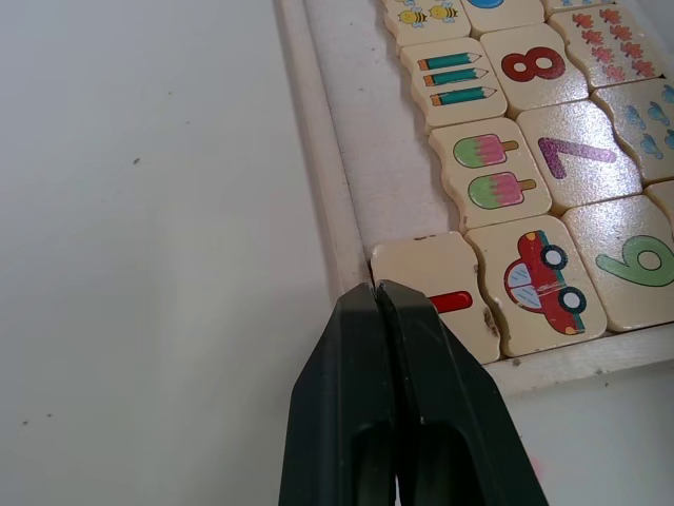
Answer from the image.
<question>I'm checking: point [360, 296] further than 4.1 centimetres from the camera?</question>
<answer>yes</answer>
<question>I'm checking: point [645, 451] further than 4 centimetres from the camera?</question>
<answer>yes</answer>
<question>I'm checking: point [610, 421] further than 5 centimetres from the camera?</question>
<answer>yes</answer>
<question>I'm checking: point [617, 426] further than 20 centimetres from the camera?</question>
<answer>no</answer>
